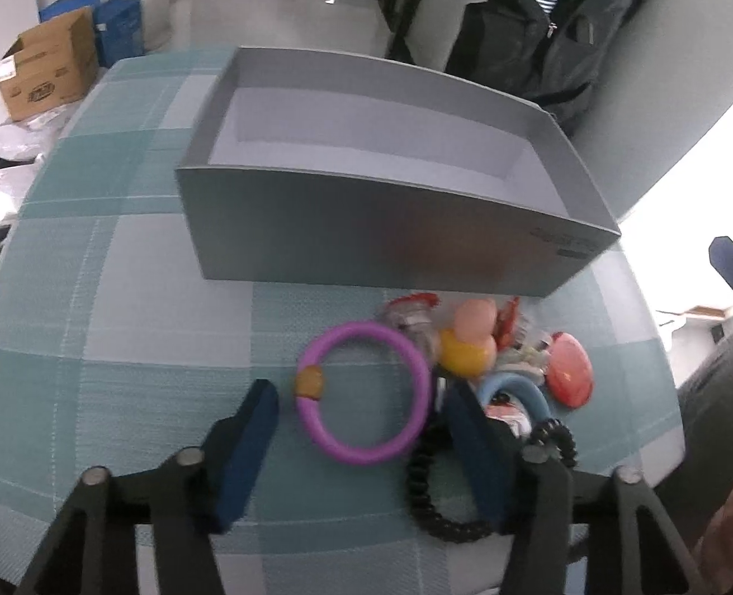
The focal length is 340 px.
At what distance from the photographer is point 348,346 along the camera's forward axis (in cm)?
13.7

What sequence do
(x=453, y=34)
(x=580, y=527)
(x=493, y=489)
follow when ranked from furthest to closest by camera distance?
(x=453, y=34), (x=580, y=527), (x=493, y=489)

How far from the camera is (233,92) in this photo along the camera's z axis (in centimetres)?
13.6

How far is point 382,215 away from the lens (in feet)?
0.359

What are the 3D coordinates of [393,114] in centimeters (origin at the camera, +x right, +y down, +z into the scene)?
(1.5, -10.1, 17.1)

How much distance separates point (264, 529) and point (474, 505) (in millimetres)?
83

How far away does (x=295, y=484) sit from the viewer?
10.7 centimetres

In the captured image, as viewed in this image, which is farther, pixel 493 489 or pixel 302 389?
pixel 302 389

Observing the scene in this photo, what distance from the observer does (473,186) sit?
0.203 m

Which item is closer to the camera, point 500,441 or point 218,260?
point 500,441

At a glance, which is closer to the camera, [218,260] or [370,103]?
[218,260]

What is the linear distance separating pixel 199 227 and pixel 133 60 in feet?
0.838

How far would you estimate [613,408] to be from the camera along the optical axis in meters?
0.156

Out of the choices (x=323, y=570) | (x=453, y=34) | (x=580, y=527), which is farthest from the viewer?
(x=453, y=34)

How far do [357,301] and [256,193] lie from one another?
0.223ft

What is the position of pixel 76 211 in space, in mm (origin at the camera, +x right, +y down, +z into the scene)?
(-151, -46, 128)

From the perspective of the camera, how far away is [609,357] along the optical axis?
0.564 feet

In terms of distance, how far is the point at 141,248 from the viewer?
0.131 metres

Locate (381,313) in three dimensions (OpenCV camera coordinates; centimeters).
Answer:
(0.6, 0.7, 14.8)

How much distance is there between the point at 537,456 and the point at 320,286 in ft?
0.349

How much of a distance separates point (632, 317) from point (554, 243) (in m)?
0.135

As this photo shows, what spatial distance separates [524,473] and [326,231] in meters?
0.095

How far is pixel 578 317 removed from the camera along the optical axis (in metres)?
0.178
